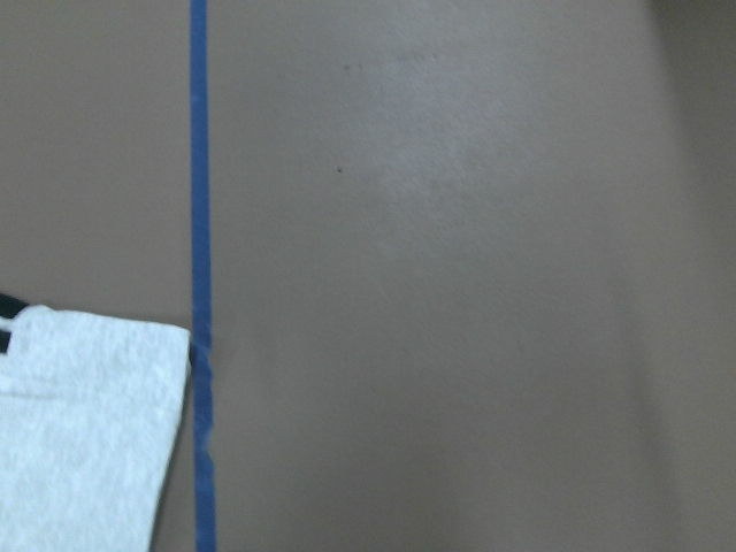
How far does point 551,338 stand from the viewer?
25.5cm

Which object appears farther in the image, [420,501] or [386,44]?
[386,44]

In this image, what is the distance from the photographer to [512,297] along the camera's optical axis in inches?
10.26

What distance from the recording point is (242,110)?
295 millimetres

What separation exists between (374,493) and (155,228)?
176 millimetres

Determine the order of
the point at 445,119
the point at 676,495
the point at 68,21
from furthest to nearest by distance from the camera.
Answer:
the point at 68,21, the point at 445,119, the point at 676,495

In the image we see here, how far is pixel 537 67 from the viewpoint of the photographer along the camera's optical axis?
28.5 centimetres

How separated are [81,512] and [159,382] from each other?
0.071m

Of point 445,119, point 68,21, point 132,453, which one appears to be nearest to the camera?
point 132,453

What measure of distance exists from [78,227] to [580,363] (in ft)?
0.882

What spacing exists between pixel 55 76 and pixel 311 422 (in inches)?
9.82

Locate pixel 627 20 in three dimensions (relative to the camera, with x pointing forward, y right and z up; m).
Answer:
(0.287, 0.140, 0.138)

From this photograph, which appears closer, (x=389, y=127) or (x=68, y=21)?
(x=389, y=127)

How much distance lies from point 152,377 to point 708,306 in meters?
0.273

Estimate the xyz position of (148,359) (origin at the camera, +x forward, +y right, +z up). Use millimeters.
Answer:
(268, -111, -43)

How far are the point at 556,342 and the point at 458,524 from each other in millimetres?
96

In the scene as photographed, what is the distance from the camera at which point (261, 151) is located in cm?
28.9

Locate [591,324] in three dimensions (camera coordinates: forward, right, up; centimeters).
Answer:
(25.5, 10.6, -2.4)

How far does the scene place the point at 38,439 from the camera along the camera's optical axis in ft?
0.869

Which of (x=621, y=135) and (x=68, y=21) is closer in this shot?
(x=621, y=135)

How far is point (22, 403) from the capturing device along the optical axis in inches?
10.61

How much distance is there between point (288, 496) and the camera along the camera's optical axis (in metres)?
0.250

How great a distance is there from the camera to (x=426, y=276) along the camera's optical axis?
0.267 m
